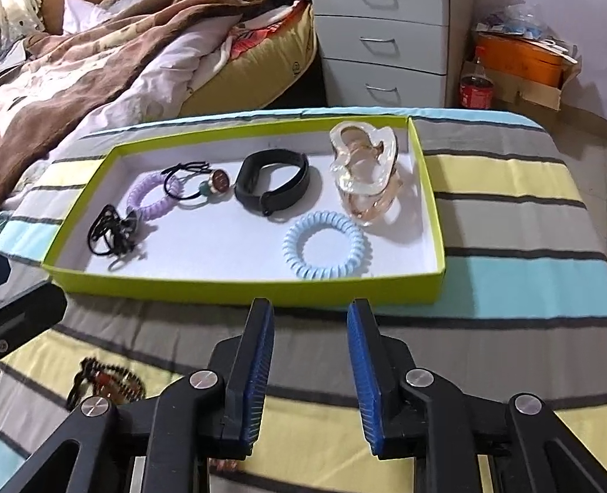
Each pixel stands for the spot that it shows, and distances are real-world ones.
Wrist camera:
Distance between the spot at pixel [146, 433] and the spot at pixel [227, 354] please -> 1.3 inches
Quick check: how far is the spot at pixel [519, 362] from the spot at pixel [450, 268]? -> 2.9 inches
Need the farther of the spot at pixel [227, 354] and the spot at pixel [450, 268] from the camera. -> the spot at pixel [450, 268]
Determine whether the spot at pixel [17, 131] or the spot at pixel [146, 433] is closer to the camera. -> the spot at pixel [146, 433]
